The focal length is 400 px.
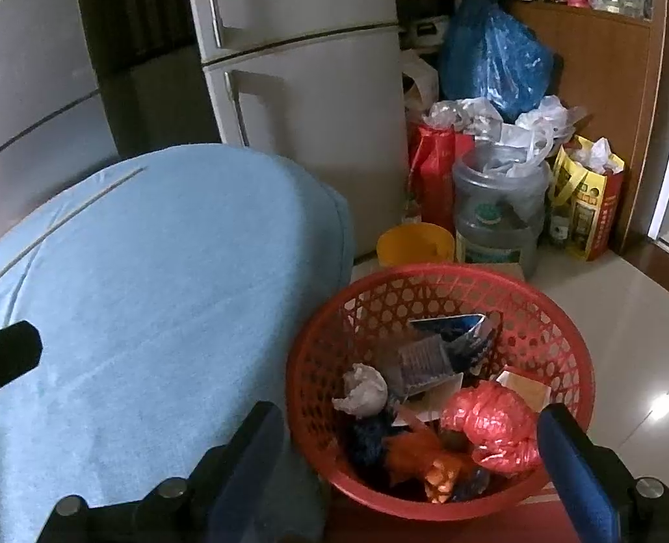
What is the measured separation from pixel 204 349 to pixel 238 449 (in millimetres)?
218

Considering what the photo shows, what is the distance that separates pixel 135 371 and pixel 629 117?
135.6 centimetres

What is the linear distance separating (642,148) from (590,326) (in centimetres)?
59.8

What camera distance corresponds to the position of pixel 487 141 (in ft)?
3.688

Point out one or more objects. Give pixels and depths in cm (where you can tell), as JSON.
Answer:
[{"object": "yellow bucket", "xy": [416, 243], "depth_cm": 107.9}, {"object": "red plastic basket", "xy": [439, 273], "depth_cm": 39.8}, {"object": "water jug", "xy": [497, 217]}, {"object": "blue packet", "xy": [458, 334], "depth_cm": 39.3}, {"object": "grey fridge", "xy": [296, 36], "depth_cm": 88.5}, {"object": "blue bag", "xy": [491, 49], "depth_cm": 114.4}]

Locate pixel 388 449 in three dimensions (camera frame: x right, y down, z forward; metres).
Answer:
(0.043, 0.153, 0.318)

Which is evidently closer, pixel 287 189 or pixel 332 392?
pixel 332 392

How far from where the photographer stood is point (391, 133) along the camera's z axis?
1152mm

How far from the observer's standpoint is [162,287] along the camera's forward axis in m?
0.369

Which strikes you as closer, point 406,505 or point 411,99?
point 406,505

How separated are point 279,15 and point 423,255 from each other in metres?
0.746

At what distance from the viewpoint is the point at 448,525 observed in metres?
0.310

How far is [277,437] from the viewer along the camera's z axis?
103mm

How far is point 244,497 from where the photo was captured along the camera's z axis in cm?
8.0

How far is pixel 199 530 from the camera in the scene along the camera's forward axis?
64mm

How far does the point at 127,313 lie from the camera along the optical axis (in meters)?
0.350

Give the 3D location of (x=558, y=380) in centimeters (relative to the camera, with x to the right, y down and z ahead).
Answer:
(19.5, 9.7, 30.4)

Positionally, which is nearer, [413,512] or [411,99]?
[413,512]
